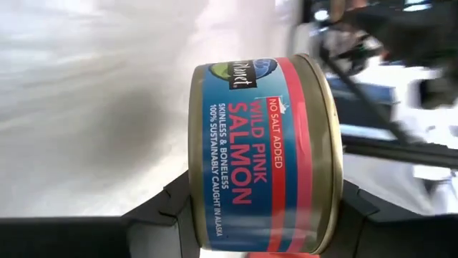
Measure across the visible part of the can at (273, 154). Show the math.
Real size: about 4.5 cm
Opposite edges: (189, 154), (342, 154)
Size in the image = 342 - 189 = 153 px
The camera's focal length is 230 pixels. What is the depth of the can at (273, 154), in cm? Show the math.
Distance = focal length * real size / size in the image = 230 * 4.5 / 153 = 6.8 cm
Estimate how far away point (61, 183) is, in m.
0.090
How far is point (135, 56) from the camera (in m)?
0.114
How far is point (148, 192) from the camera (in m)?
0.135
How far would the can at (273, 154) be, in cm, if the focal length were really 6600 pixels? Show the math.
Distance = focal length * real size / size in the image = 6600 * 4.5 / 153 = 194.1 cm
